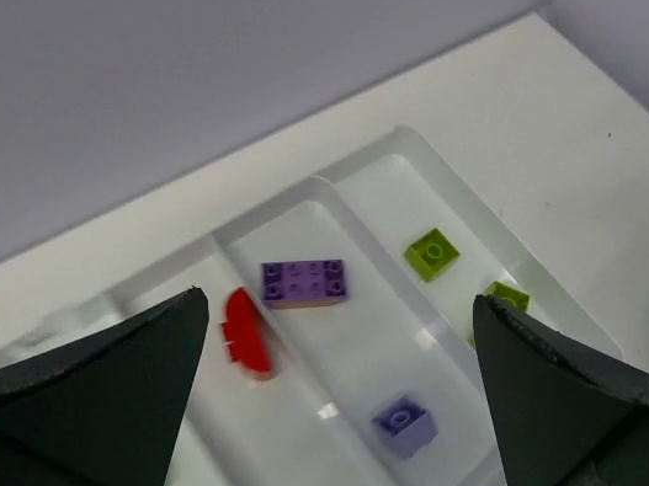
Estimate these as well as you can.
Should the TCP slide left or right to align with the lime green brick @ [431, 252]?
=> right
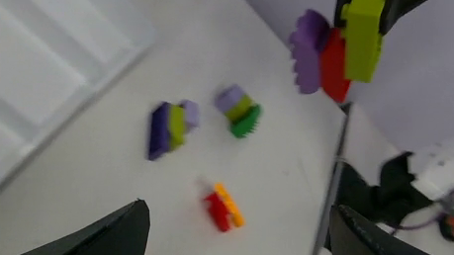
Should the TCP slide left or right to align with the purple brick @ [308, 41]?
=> right
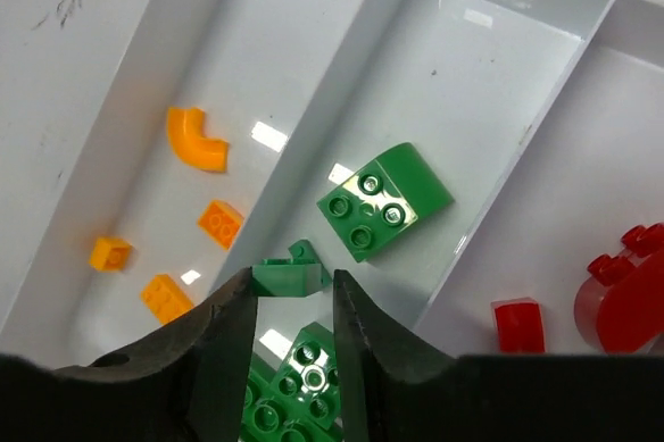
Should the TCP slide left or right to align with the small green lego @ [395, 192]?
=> right
